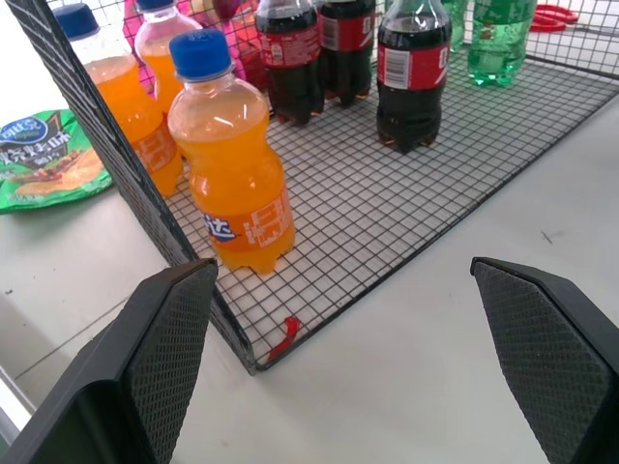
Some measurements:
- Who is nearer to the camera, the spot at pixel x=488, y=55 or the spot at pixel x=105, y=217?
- The spot at pixel x=105, y=217.
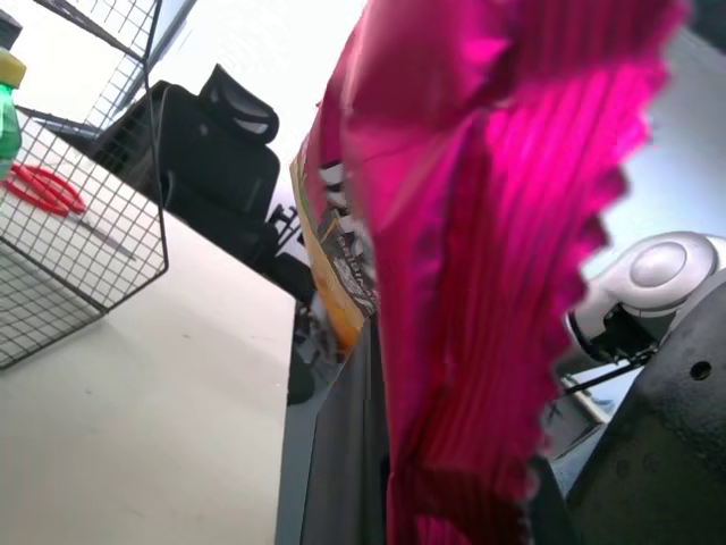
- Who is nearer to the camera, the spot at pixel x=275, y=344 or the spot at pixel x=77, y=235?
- The spot at pixel x=77, y=235.
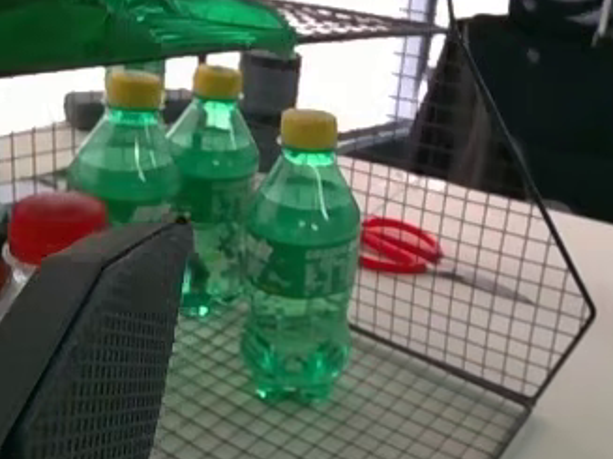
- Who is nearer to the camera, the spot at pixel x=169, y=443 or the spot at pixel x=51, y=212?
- The spot at pixel x=51, y=212.
